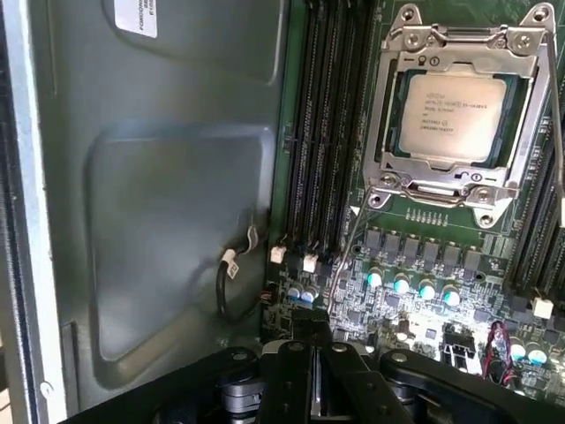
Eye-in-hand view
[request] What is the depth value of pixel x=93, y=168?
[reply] approx. 9.8 cm
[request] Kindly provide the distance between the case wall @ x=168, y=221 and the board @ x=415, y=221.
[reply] approx. 12.9 cm
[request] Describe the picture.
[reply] A black gripper reaches over an open computer case, showing a green circuit board with a processor, memory slots and small components beside a bare grey panel.
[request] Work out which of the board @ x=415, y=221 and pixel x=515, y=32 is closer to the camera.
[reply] pixel x=515, y=32
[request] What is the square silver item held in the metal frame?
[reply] It is a computer processor sitting in its socket.
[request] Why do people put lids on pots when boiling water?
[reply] A lid keeps heat in, so the water boils faster.
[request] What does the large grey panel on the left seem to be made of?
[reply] It seems to be made of sheet metal.
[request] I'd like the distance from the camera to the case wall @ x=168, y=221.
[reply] approx. 13.8 cm
